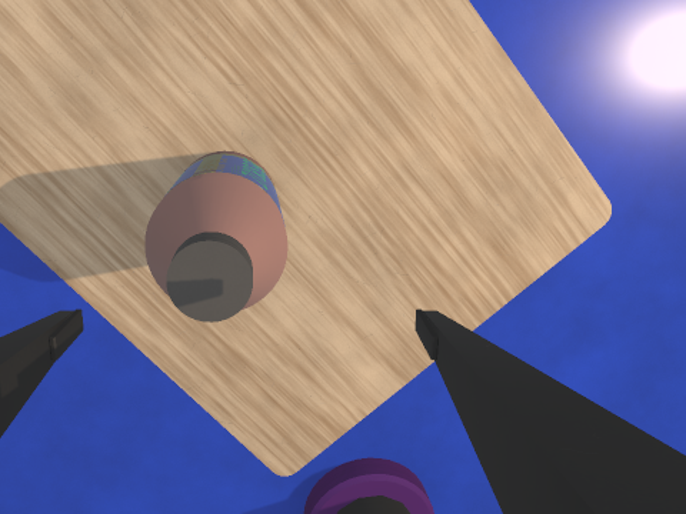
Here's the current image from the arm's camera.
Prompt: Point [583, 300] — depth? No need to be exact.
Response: Around 40 centimeters

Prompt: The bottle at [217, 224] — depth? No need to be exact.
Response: Around 22 centimeters

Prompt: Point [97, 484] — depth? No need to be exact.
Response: Around 38 centimeters

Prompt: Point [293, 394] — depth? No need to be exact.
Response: Around 38 centimeters

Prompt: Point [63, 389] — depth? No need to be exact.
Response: Around 36 centimeters

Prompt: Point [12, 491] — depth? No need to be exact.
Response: Around 37 centimeters

